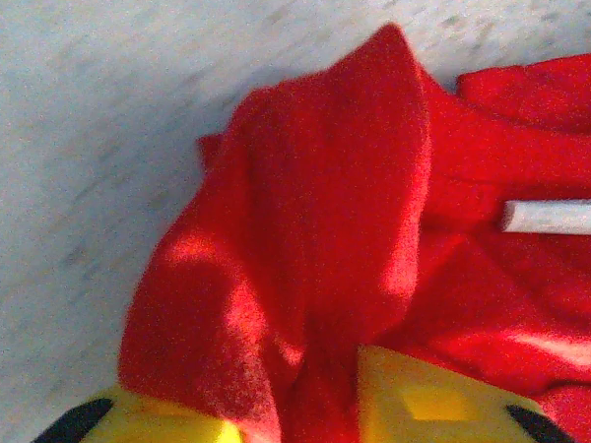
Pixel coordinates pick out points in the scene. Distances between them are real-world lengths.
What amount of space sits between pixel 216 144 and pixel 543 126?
8.9 cm

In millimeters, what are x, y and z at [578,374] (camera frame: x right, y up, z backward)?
(94, -51, -124)

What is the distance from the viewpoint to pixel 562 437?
0.180 ft

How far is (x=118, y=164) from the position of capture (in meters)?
0.078

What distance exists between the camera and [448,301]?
0.339ft

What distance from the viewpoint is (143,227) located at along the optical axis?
8.2 cm

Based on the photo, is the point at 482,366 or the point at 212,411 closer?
the point at 212,411

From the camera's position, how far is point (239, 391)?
71 mm

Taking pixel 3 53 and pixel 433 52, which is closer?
pixel 3 53

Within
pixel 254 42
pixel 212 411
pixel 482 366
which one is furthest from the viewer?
pixel 482 366

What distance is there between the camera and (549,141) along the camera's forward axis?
0.102m

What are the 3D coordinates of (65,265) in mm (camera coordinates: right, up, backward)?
(-47, -9, -78)

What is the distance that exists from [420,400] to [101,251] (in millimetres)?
70

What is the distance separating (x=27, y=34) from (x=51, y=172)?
0.95 inches

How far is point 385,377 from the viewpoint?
0.072 meters

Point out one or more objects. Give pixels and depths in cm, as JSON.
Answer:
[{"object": "small white tag", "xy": [558, 217], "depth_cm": 10.5}]

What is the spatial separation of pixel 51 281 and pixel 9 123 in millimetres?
31

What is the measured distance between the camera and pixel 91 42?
0.071 meters
